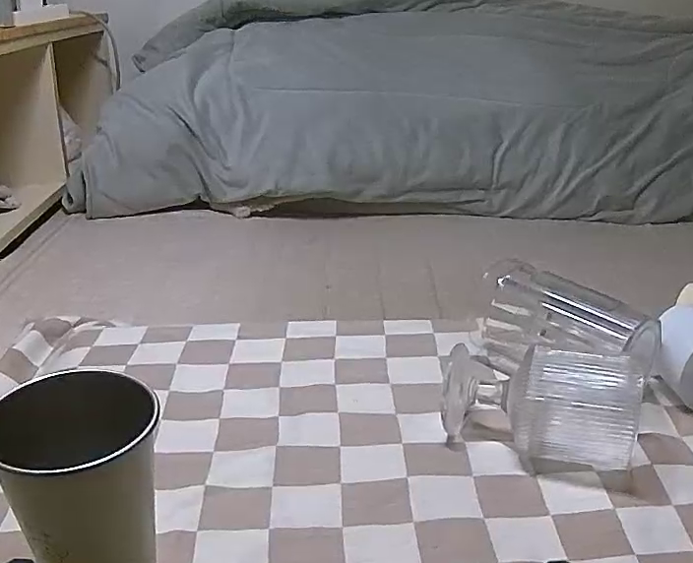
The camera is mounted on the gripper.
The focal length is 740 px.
Length of the straight line joining the surface at 167,127 and the surface at 549,281, in cm?
approx. 75.9 centimetres
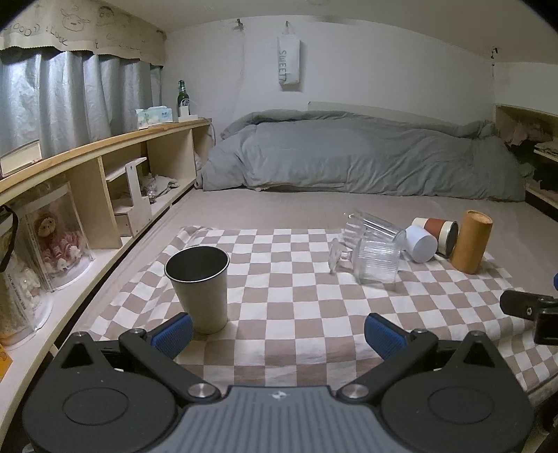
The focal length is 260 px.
Length of the straight line joining the surface at 120,350 and the surface at 486,256, in cm?
approx. 70.9 centimetres
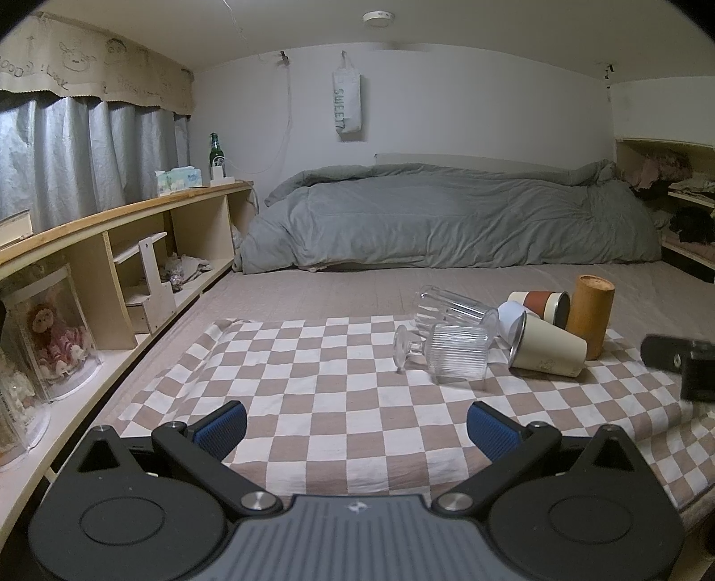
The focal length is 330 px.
Length of the straight line joining the surface at 168,159 and the surface at 342,505, in cm?
approx. 150.8 centimetres
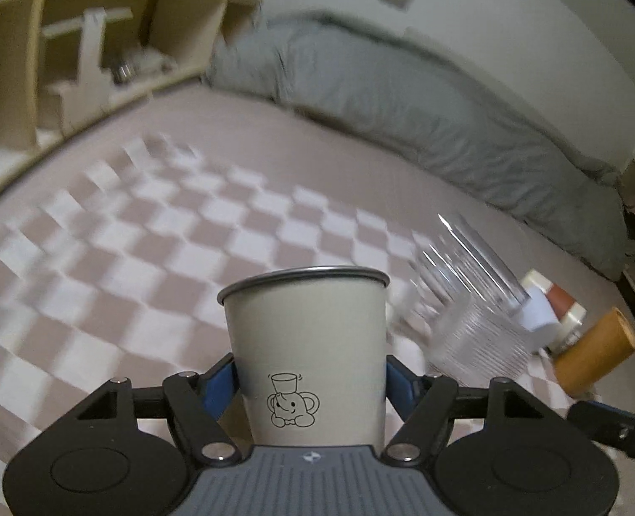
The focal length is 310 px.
Length of the straight line joining the surface at 386,130 and the surface at 206,152, in cm?
approx. 55.4 centimetres
